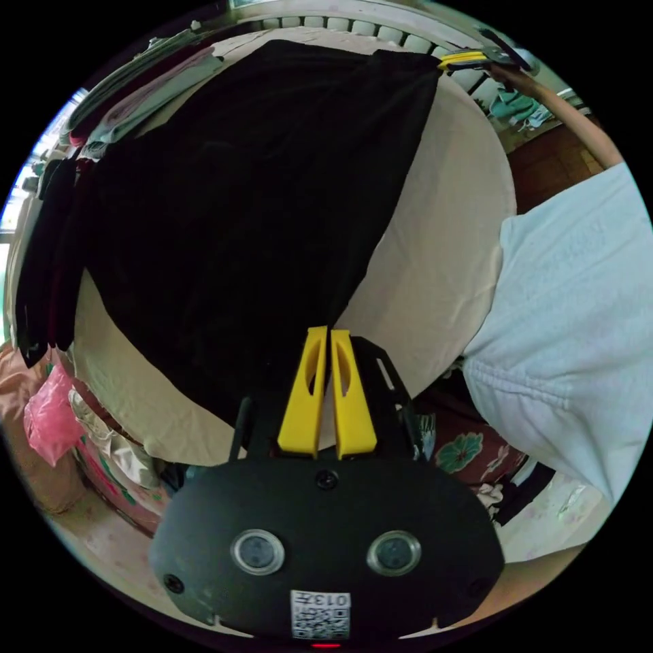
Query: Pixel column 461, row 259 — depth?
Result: About 193 millimetres from the camera.
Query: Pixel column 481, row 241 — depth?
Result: About 191 millimetres from the camera.
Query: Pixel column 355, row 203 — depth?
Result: About 180 millimetres from the camera.
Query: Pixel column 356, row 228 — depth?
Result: About 186 millimetres from the camera.
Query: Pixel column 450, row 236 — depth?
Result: About 187 millimetres from the camera.
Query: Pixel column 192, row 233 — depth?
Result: About 153 millimetres from the camera.
